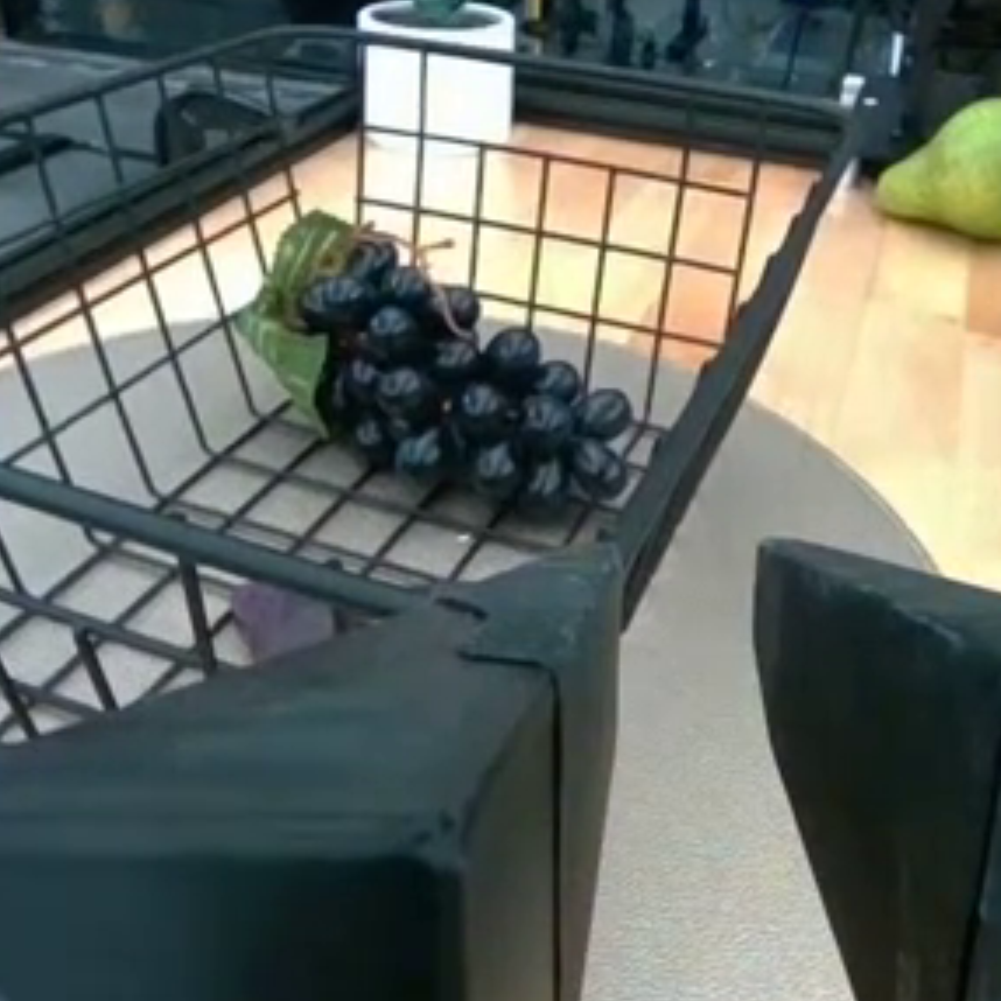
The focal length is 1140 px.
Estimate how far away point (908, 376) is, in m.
0.525
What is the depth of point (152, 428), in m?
0.426
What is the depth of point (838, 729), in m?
0.085
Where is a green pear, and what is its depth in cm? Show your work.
Position in the image: (971, 180)
Edges: (969, 106), (969, 236)
Size in pixels = 236 - 106 = 130 px
Real size ~ 7.4 cm
Depth = focal length * real size / size in pixels = 1140 * 7.4 / 130 = 64.9 cm
